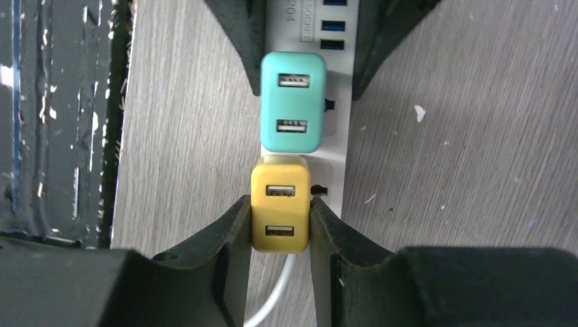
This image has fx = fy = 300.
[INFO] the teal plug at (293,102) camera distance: 0.12 meters
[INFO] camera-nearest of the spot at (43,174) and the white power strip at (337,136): the white power strip at (337,136)
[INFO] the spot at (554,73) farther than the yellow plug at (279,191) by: 0.06 meters
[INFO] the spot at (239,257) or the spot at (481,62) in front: the spot at (239,257)
